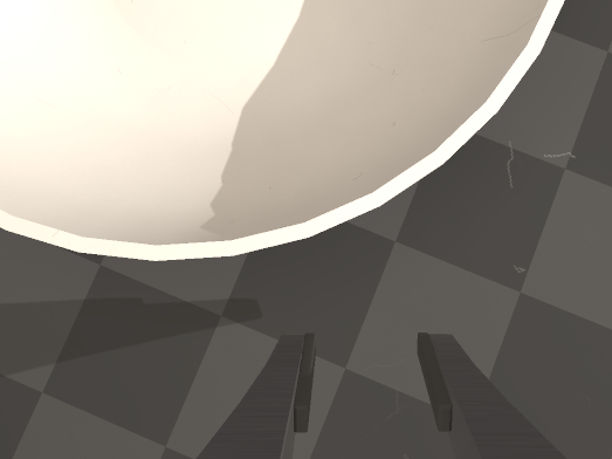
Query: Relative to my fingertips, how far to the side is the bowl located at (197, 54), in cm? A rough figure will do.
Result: 4 cm to the left.
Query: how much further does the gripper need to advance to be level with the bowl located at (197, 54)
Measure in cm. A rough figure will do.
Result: 5 cm.
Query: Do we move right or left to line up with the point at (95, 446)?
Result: Left.
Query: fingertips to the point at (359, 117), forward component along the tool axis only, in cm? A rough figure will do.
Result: 3 cm.
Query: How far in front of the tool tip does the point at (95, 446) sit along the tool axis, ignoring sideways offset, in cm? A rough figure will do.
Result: 2 cm.
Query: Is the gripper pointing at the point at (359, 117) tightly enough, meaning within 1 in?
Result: Nope.
